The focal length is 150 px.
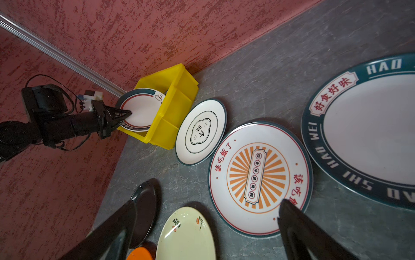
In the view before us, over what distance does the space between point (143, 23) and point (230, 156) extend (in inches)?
18.57

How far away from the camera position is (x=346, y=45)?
25.5 cm

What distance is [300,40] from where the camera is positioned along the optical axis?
1.055ft

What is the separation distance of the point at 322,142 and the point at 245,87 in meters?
0.20

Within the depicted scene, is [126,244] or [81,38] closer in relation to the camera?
[126,244]

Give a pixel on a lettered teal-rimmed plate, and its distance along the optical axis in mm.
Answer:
(370, 135), 187 mm

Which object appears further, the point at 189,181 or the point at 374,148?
the point at 189,181

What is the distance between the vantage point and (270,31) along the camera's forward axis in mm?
397

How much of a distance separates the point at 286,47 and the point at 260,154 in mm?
245

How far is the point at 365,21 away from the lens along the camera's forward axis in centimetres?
25.1

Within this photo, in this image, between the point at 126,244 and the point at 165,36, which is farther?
the point at 165,36

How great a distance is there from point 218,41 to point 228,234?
0.49 metres

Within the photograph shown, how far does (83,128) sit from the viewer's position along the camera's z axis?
0.39 m

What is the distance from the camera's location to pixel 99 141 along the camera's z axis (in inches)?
27.77

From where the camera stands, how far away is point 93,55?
0.62m

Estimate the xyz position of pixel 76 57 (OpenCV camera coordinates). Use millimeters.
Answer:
(-576, -287, 651)

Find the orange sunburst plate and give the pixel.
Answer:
[258, 177]

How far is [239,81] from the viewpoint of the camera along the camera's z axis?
391mm

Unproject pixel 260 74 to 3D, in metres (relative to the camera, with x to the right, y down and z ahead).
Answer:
(0.135, -0.115, 0.351)
